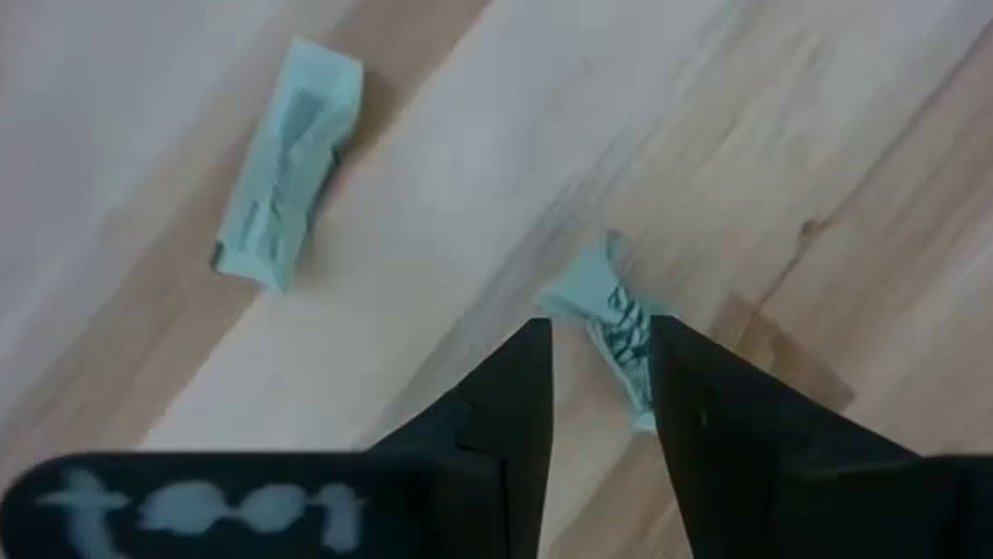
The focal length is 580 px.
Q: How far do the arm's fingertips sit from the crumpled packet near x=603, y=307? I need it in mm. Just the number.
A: 32
